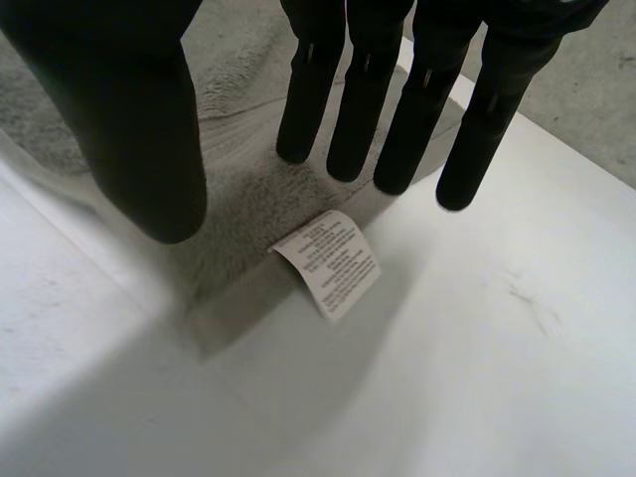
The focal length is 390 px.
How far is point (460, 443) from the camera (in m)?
0.15
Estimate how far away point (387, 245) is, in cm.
21.0
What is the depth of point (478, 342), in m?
0.19
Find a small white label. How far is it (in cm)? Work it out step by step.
Pixel: (330, 252)
Opposite edges: (306, 226), (361, 296)
Apparent span = √((361 − 306)² + (296 − 226)²) = 89 px
True span ≈ 4.1 cm
Distance = focal length × true span / apparent span = 390 × 4.1 / 89 = 18.0 cm
